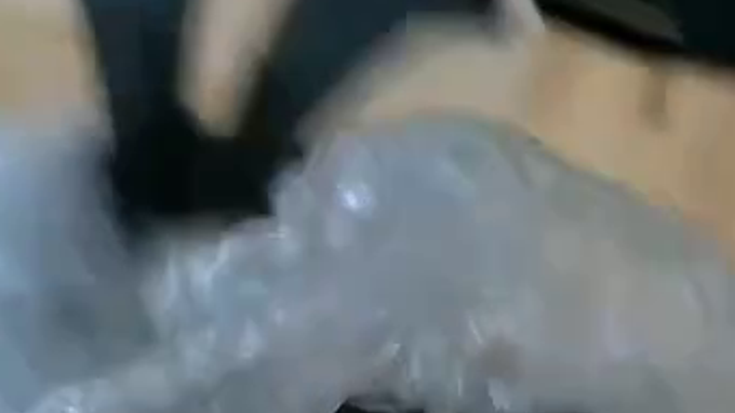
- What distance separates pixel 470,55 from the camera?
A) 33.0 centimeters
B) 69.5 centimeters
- A)
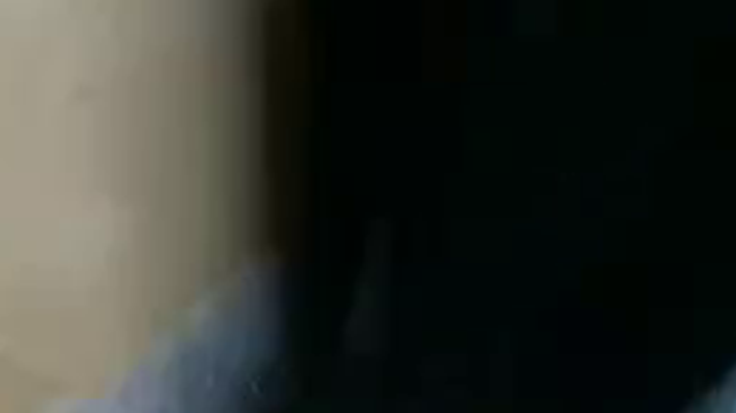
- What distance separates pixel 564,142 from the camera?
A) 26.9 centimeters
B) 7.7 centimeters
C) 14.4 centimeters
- C)
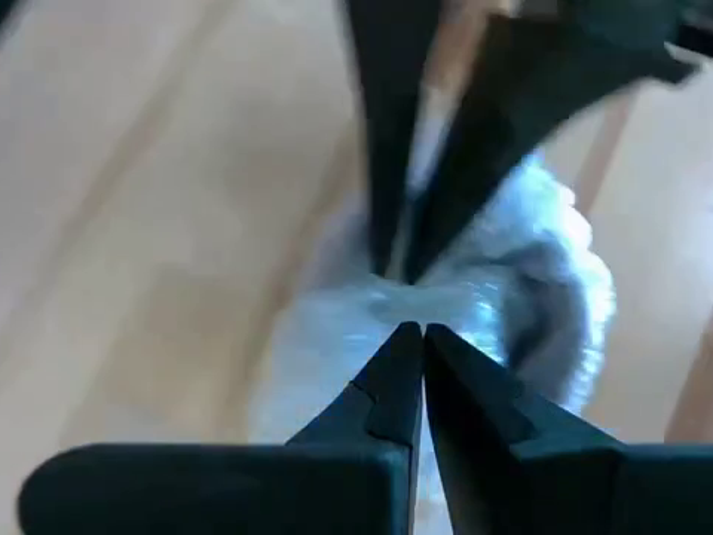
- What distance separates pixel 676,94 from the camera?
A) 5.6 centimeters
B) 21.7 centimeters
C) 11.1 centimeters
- B)
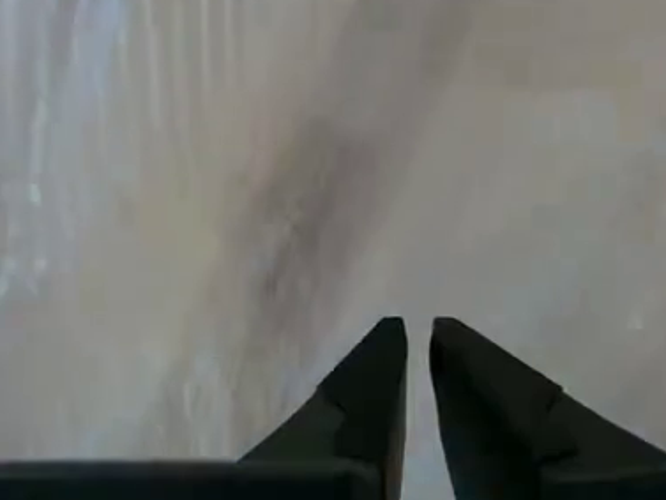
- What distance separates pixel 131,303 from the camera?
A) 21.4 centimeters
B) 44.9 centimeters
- A)
